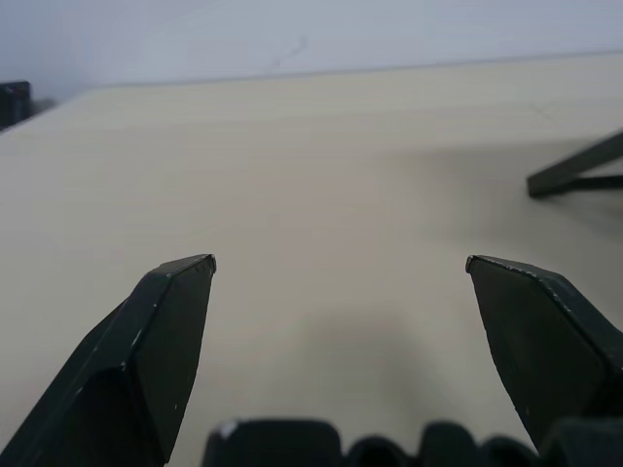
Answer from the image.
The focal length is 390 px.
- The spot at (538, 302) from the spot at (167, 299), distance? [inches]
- ~2.8 inches
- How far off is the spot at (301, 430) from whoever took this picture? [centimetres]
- ~5.4 centimetres
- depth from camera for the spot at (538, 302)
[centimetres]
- ~7.3 centimetres
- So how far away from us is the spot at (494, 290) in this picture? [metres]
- ~0.091 metres
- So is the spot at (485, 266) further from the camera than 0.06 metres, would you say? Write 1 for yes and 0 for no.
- 1
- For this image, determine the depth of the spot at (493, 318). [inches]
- ~3.5 inches
